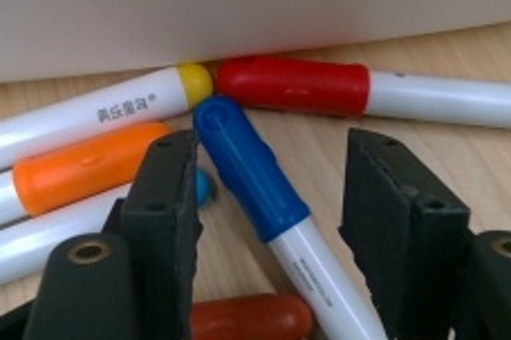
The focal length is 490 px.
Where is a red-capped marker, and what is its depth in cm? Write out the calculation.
Position in the image: (267, 83)
Endpoints: (424, 119), (428, 77)
Size in the image = sqrt((428 - 424)^2 + (119 - 77)^2) = 42 px
Real size: about 1.3 cm
Depth = focal length * real size / size in the image = 490 * 1.3 / 42 = 15.2 cm
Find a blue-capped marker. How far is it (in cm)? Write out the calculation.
Position in the image: (243, 155)
Endpoints: (285, 270), (326, 243)
Size in the image = sqrt((326 - 285)^2 + (270 - 243)^2) = 49 px
Real size: about 1.4 cm
Depth = focal length * real size / size in the image = 490 * 1.4 / 49 = 14.0 cm
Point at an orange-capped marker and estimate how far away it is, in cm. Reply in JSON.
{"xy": [245, 327], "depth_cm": 12.7}
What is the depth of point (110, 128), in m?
0.146
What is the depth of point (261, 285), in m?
0.146
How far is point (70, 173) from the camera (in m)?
0.139
